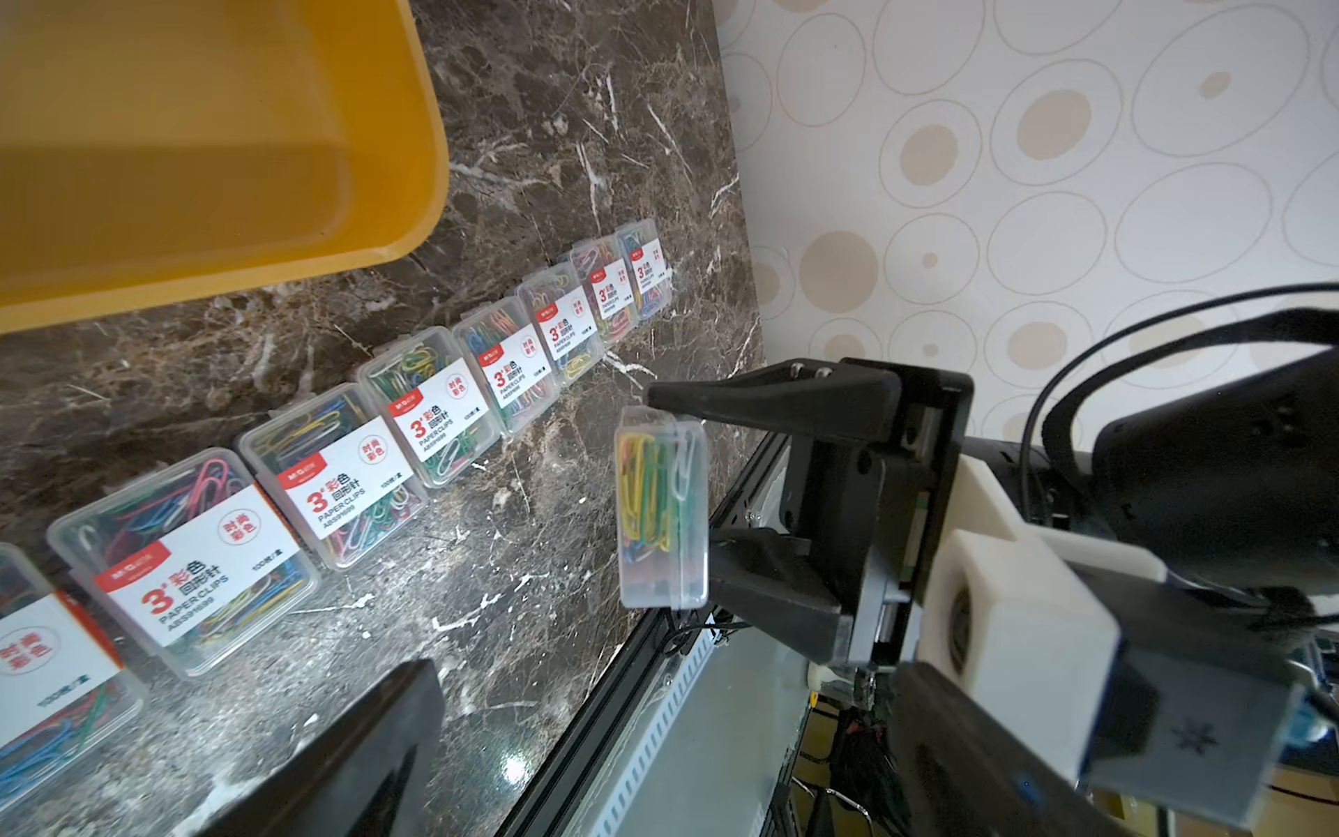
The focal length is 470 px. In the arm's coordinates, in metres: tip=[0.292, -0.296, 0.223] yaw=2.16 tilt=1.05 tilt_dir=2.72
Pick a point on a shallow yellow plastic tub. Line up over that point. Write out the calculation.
Shallow yellow plastic tub: at (225, 144)
Where the gripper would land: (303, 547)
Error right in the image ≈ -0.023 m
Error up in the image ≈ 0.157 m
Image right, in the arm's axes = (cos(yaw), sin(yaw)) = (cos(2.16), sin(2.16)) = (-0.556, 0.831)
Image up, in the arm's axes = (-sin(yaw), cos(yaw)) = (-0.831, -0.556)
Move = error right · image right + error up · image up = -0.023 · (-0.556, 0.831) + 0.157 · (-0.831, -0.556) = (-0.118, -0.106) m
New position = tip + move = (0.292, -0.296) + (-0.118, -0.106) = (0.174, -0.402) m
Distance to move = √((-0.118)² + (-0.106)²) = 0.159 m
Lined up before moving (within 0.02 m)? 0.159 ≥ 0.02, so no
